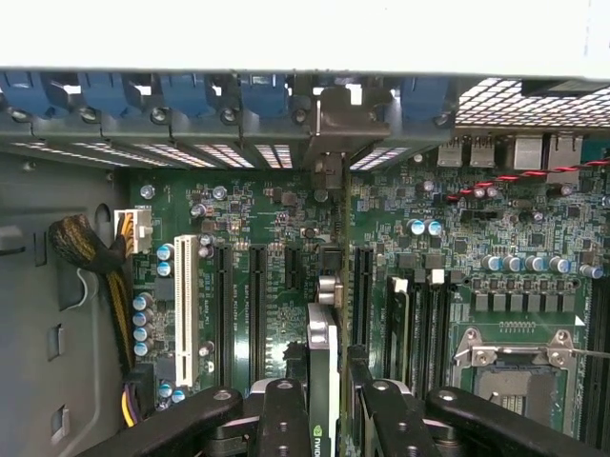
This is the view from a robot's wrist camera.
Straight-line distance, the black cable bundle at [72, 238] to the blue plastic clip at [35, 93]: 7.3 cm.
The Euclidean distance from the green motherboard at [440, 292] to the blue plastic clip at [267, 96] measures 16.7 cm.
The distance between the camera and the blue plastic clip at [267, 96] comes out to 9.6 cm.
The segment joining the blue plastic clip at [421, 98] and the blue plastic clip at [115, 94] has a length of 7.9 cm.
